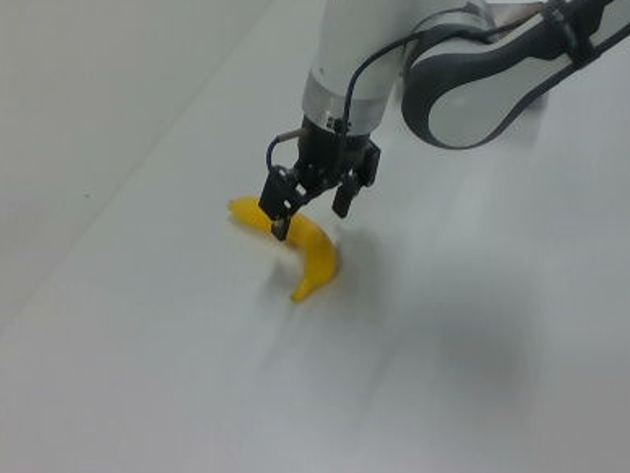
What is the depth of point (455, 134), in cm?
89.6
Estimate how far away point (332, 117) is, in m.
1.001
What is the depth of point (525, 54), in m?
0.860
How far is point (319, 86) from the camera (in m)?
0.992
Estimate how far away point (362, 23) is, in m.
0.924
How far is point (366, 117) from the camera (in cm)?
100.2
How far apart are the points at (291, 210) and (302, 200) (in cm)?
1.9
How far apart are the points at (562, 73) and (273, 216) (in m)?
0.352
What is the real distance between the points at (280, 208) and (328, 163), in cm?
7.7
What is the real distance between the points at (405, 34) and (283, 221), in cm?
26.9
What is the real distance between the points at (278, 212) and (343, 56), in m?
0.207
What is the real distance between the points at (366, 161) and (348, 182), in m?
0.032
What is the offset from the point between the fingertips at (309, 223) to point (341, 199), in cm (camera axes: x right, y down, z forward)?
3.9, -2.9, 0.6
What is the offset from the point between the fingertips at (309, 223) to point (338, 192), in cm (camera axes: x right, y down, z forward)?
3.5, -3.6, 0.8
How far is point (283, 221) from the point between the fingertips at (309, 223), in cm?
5.8
